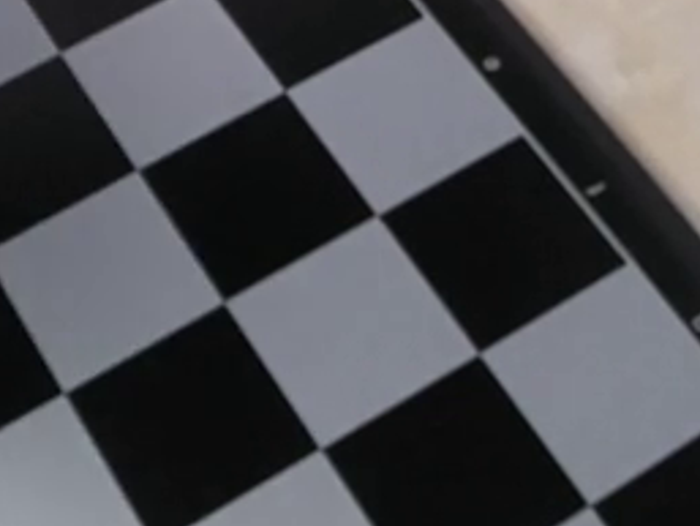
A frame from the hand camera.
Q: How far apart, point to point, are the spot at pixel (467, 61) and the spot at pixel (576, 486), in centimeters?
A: 8.4
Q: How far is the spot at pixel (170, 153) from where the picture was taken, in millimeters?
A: 251
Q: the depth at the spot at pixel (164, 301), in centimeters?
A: 23.8
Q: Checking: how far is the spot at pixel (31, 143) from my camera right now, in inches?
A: 9.9
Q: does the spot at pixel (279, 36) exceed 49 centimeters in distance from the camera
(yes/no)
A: no
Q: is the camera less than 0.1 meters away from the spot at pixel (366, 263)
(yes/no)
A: no
